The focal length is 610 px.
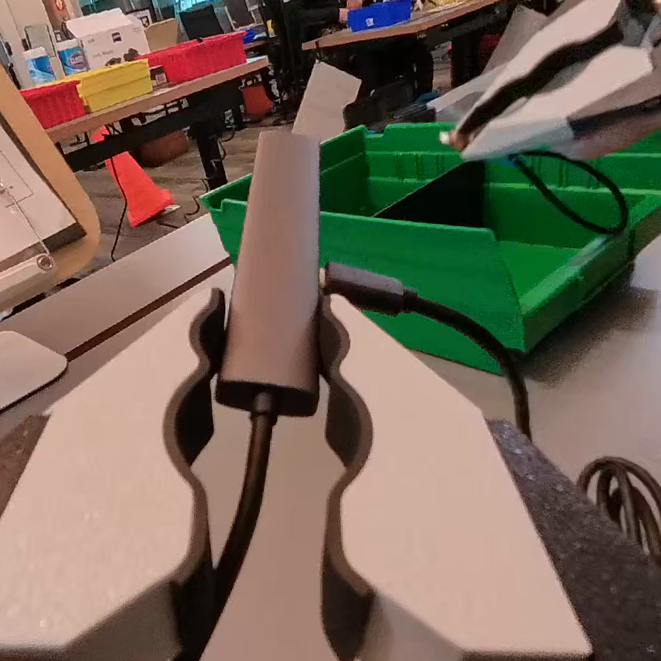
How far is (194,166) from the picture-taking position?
4569 mm

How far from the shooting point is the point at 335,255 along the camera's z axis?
434 millimetres

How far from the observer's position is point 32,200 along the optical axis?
45.7cm

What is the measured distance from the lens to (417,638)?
6.5 cm

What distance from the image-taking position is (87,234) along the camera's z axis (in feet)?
1.589

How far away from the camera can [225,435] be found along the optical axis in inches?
15.25

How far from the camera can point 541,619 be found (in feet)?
0.223

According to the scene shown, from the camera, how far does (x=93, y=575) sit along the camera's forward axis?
0.067 m

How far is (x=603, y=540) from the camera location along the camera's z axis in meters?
0.079
